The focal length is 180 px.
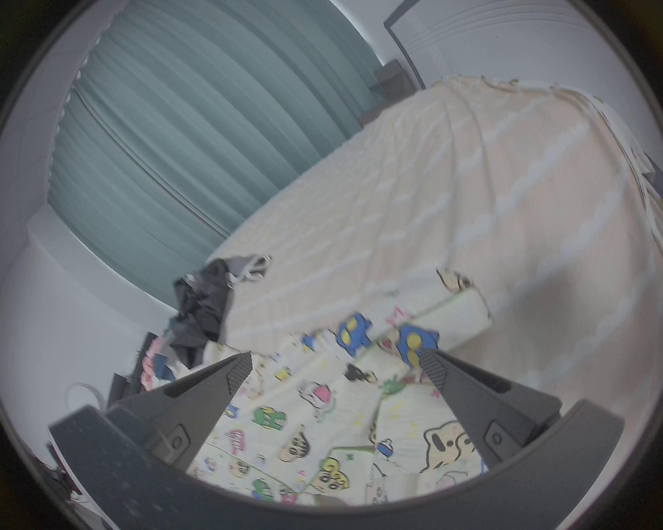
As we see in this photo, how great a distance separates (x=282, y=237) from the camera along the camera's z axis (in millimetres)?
552

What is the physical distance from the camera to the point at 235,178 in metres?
1.14

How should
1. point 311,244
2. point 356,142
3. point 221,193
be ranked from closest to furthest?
point 311,244 → point 356,142 → point 221,193

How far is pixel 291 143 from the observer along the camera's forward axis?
1.06 meters

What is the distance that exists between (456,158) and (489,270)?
0.511ft

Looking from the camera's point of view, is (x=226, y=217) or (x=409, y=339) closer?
(x=409, y=339)

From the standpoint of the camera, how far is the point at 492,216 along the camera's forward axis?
0.479ft

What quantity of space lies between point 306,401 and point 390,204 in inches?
12.92

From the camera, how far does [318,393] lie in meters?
0.18

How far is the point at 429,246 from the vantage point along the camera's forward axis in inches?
8.02

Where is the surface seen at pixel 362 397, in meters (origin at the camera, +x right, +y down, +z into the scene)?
(0.031, 0.129, 0.148)

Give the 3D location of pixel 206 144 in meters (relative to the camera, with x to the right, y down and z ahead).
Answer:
(-0.865, -0.839, 0.935)

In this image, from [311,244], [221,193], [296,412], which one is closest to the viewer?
[296,412]

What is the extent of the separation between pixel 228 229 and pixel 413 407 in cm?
163.7

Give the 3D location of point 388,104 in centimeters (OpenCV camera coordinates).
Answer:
(36.3, -100.0, 84.7)

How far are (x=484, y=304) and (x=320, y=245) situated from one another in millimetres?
307

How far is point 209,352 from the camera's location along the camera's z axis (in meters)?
0.35

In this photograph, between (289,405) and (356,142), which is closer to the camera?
(289,405)

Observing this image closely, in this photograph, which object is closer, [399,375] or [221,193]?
[399,375]

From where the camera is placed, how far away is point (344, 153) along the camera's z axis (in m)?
0.72

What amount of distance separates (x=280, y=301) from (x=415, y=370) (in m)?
0.28

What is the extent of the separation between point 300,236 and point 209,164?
1170 mm

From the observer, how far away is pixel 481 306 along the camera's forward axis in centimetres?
12.7
